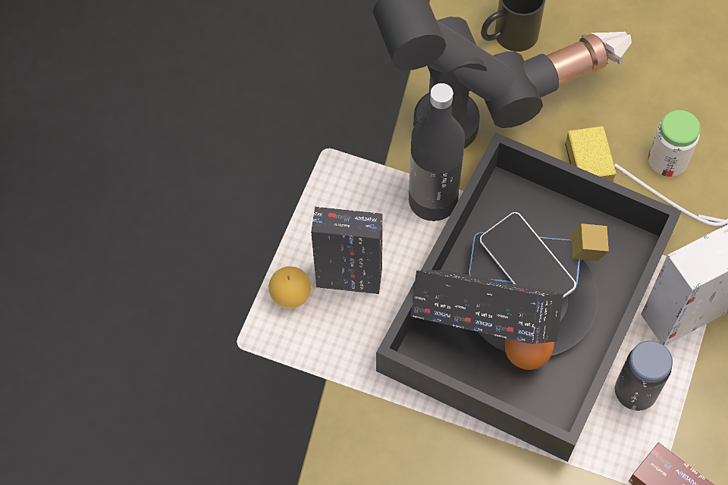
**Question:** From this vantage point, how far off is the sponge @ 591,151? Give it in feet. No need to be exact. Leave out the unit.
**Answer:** 7

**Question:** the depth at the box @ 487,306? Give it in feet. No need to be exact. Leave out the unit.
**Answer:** 6

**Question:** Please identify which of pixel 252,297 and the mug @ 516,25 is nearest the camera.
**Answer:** mug @ 516,25

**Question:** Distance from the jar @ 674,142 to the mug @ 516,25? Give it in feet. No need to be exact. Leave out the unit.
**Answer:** 1

